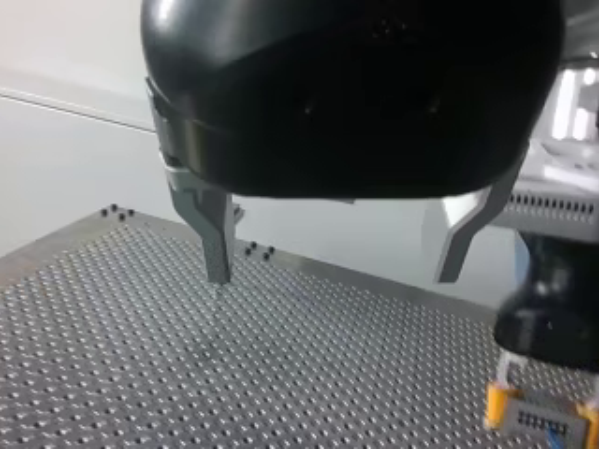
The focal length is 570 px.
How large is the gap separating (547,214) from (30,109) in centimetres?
144.5

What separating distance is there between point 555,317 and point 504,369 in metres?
0.049

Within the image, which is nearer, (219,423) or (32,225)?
(219,423)

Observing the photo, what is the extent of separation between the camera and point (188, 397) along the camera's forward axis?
0.522 metres

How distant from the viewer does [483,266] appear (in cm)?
126.1

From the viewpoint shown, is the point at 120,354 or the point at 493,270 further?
the point at 493,270

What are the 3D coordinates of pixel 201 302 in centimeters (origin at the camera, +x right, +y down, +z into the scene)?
(-12.1, 9.6, 69.5)

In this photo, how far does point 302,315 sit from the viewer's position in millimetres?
710

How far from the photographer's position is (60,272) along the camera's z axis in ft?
2.285

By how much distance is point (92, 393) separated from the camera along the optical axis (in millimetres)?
502

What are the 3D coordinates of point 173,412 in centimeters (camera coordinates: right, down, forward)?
(-11.2, 16.7, 50.0)

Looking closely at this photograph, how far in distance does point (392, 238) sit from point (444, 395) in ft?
2.361

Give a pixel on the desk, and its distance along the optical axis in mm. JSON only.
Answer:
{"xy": [72, 356], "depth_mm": 546}

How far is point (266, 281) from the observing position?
0.782 metres

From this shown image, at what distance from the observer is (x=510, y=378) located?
368mm

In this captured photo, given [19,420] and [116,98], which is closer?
[19,420]

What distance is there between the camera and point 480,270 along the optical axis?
1265mm

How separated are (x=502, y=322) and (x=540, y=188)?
11.2cm
